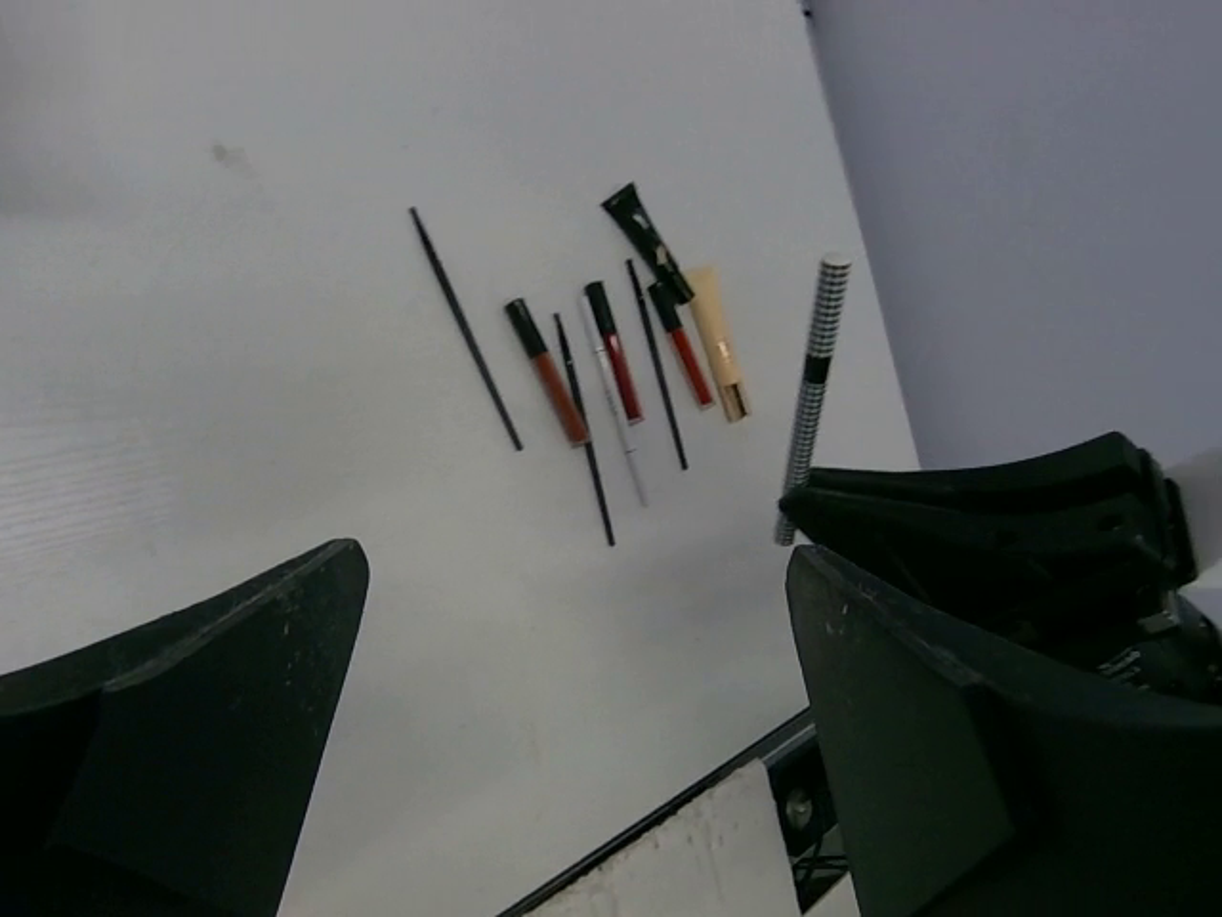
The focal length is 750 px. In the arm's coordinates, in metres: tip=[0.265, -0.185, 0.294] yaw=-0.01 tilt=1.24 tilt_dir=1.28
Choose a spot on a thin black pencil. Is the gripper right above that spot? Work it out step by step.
Thin black pencil: pixel (464, 329)
Going straight down, the gripper lands at: (228, 617)
Gap right in the picture ≈ 0.111 m
Gap up in the picture ≈ 0.178 m
Picture right, in the arm's axes = (cos(yaw), sin(yaw)) = (cos(-0.01), sin(-0.01)) = (1.000, -0.010)
Picture up, in the arm's axes = (-sin(yaw), cos(yaw)) = (0.010, 1.000)
Move = gap right · picture right + gap up · picture up = 0.111 · (1.000, -0.010) + 0.178 · (0.010, 1.000) = (0.113, 0.177) m
Goal = tip + move = (0.265, -0.185) + (0.113, 0.177) = (0.378, -0.008) m
Distance to move = √(0.113² + 0.177²) = 0.210 m
Lined up (within 0.02 m)? 0.210 ≥ 0.02, so no
